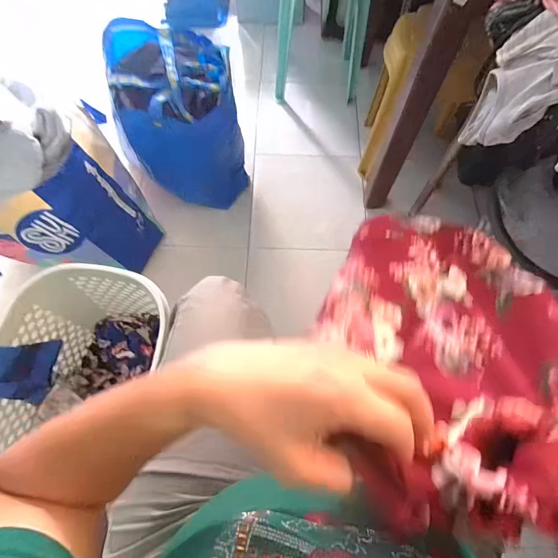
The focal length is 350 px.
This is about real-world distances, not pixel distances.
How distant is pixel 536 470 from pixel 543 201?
0.919 metres

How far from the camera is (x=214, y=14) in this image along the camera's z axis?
5.092 feet

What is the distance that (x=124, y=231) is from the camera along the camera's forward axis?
979 millimetres

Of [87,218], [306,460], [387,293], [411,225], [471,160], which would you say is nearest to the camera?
[306,460]

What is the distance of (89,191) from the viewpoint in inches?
33.54

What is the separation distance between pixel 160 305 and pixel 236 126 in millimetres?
630

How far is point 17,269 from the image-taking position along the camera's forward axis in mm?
943

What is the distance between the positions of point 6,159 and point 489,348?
3.461ft

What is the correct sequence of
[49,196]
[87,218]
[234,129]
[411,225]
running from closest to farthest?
[411,225], [49,196], [87,218], [234,129]

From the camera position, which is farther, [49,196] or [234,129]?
[234,129]

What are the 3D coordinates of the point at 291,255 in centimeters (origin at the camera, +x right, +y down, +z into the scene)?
(4.2, -7.9, 114.4)

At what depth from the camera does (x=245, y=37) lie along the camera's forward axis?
1571mm

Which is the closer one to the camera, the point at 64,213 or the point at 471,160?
the point at 64,213

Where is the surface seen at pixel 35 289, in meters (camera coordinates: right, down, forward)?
(-0.467, 0.020, 0.663)

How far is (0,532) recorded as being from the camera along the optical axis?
0.723ft

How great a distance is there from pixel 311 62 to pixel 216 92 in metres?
1.021

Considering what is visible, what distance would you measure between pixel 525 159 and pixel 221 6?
1454 millimetres

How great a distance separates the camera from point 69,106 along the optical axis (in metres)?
0.854

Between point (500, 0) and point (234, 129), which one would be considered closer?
point (500, 0)

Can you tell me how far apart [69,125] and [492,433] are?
994 mm

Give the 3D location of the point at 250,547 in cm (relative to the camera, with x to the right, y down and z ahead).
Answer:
(-1.8, 16.9, 21.8)

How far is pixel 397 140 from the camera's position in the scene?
910 mm

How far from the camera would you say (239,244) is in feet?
3.761
